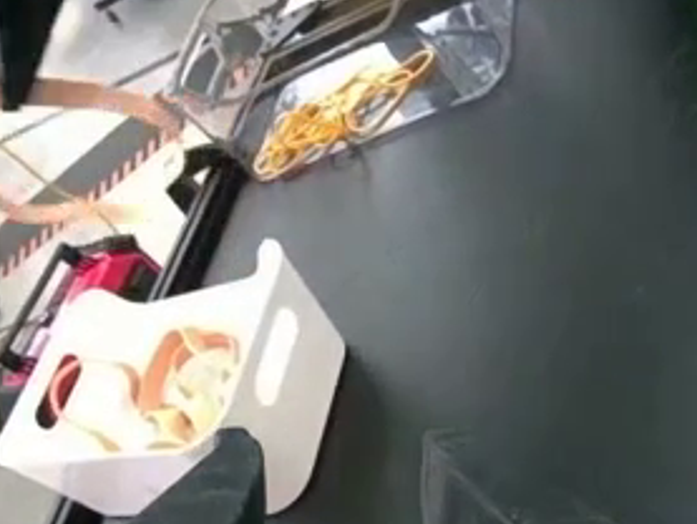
Question: Report the point-to-point distance between the point at column 391, row 343 and the point at column 612, row 316. I need it in millimeters.
Answer: 127 mm

Question: Report the point-to-point distance between the point at column 13, row 285 and the point at column 353, row 306. I need it in millimeters.
Answer: 2953 mm

Question: Report the point-to-point distance between the point at column 577, row 328 and the point at column 320, row 404. I need it in millimeters.
Answer: 143 mm

Question: Depth check: which is nearer the camera, the point at column 577, row 328 or the point at column 13, row 285?
Answer: The point at column 577, row 328

